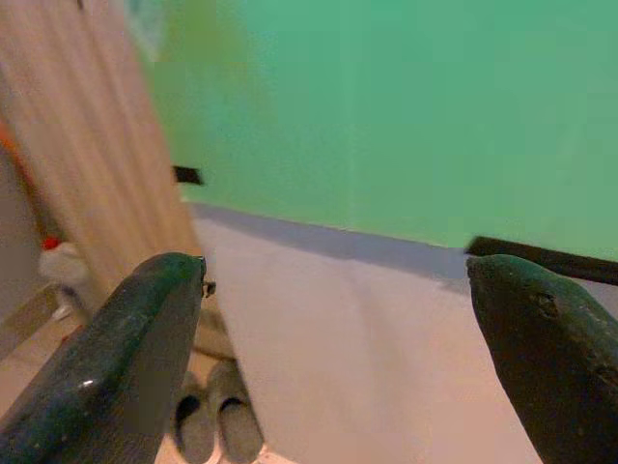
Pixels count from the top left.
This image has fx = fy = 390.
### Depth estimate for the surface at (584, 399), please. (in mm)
The surface at (584, 399) sits about 62 millimetres away.

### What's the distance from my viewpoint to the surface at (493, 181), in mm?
Roughly 229 millimetres from the viewpoint.

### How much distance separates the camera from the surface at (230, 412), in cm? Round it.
It's 79 centimetres away.

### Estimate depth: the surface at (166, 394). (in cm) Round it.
Around 7 centimetres.

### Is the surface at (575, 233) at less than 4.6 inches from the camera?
Nope

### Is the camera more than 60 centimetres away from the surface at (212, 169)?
Nope

